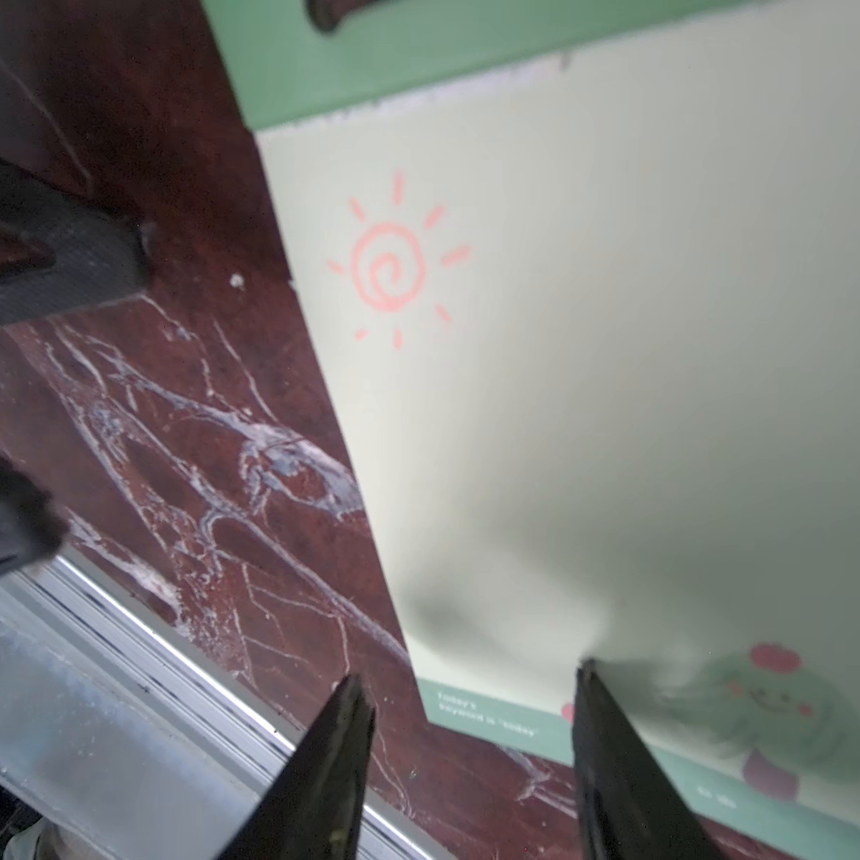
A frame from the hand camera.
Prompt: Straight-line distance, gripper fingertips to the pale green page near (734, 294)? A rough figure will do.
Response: My estimate: 8 centimeters.

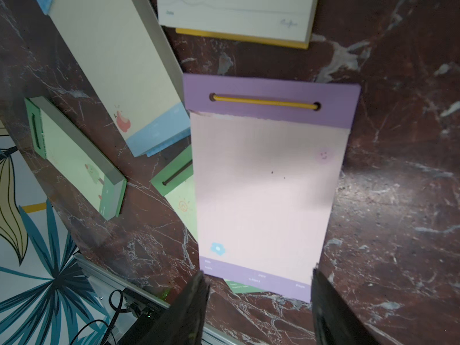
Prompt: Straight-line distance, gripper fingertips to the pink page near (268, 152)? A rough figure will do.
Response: My estimate: 6 centimeters.

